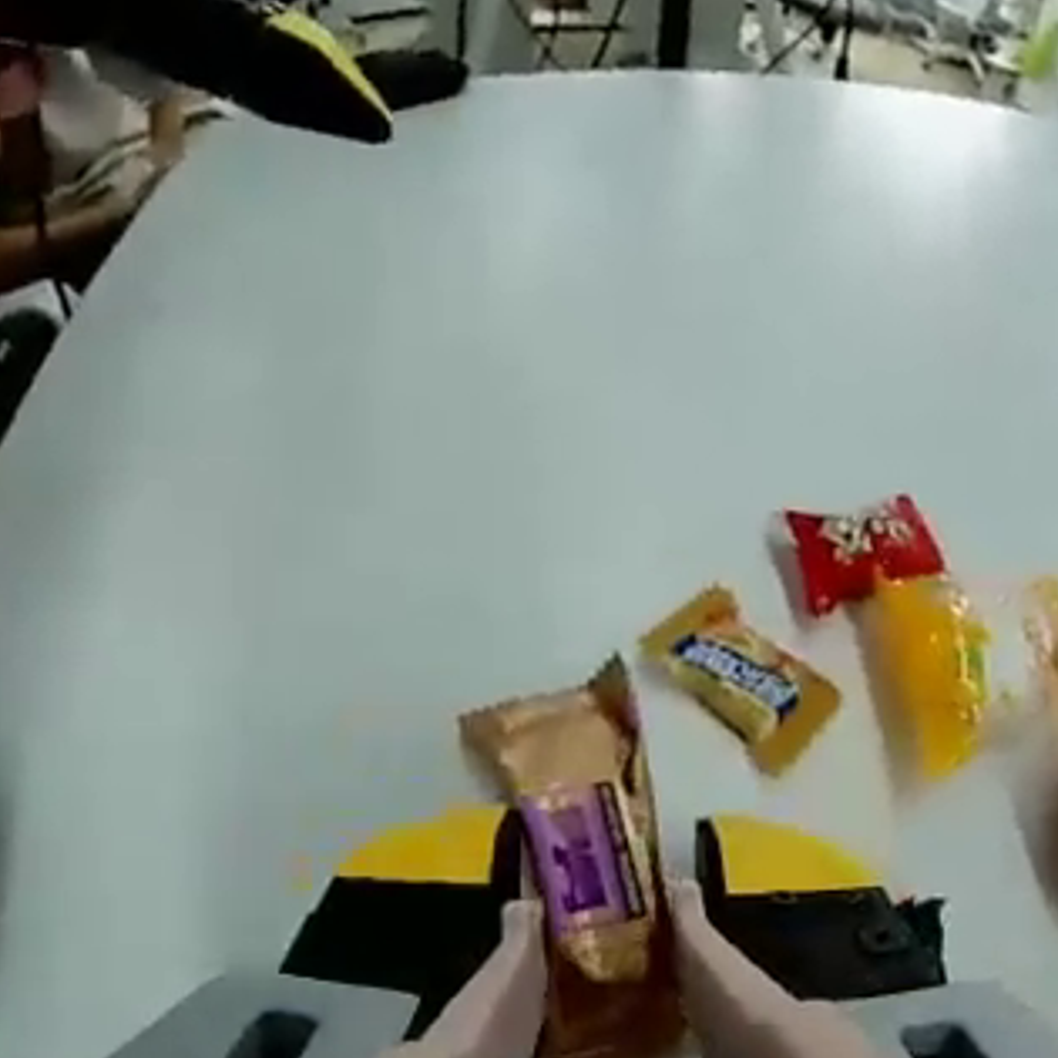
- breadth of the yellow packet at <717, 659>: 0.8 in.
